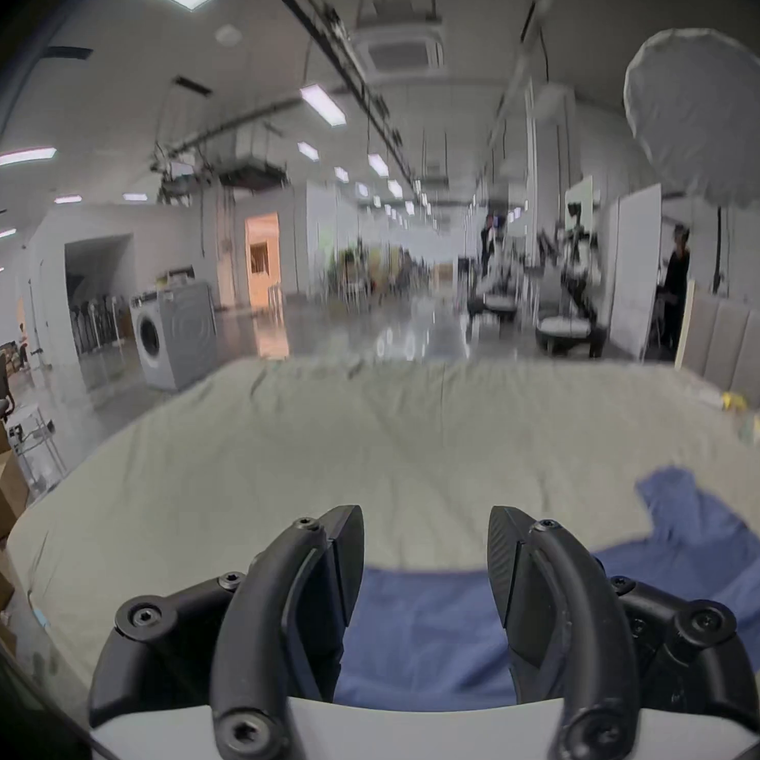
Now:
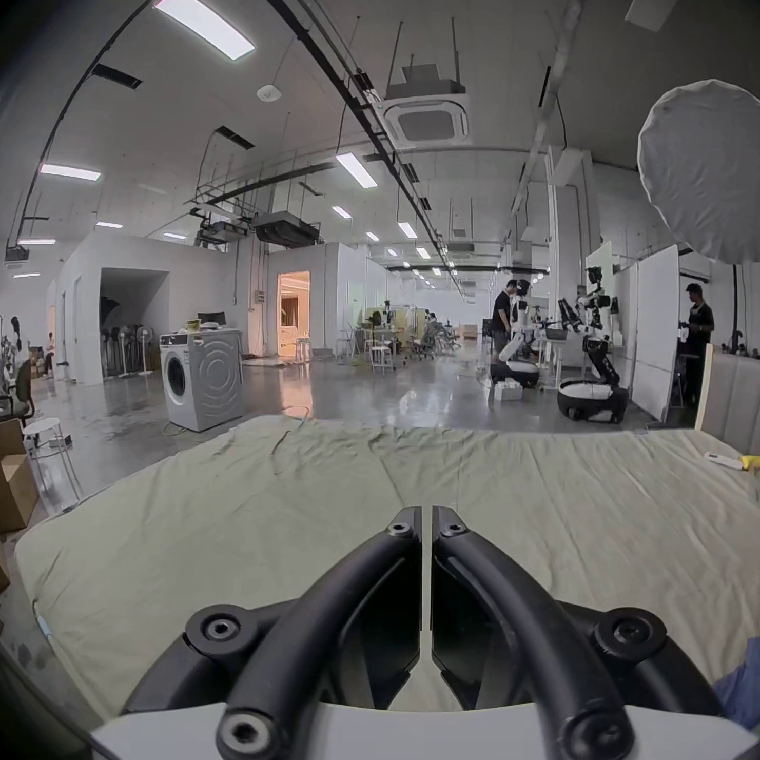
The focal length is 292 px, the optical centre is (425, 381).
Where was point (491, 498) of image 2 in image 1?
[476, 421]
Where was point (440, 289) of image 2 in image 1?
[413, 225]
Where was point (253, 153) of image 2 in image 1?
[213, 100]
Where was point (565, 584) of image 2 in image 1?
[558, 507]
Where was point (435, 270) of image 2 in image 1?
[408, 206]
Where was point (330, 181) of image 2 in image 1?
[296, 119]
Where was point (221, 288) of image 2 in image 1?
[188, 243]
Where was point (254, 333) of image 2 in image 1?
[224, 284]
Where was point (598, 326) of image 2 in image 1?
[577, 261]
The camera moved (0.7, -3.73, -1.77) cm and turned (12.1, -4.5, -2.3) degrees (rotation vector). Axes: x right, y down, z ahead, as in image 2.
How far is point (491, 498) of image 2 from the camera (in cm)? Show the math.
Same point in image 1: (476, 421)
Lens distortion: too large to triangulate
Depth ≈ 61.6 cm
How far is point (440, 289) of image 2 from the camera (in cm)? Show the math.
Same point in image 1: (413, 225)
Lens distortion: too large to triangulate
Depth ≈ 741.5 cm
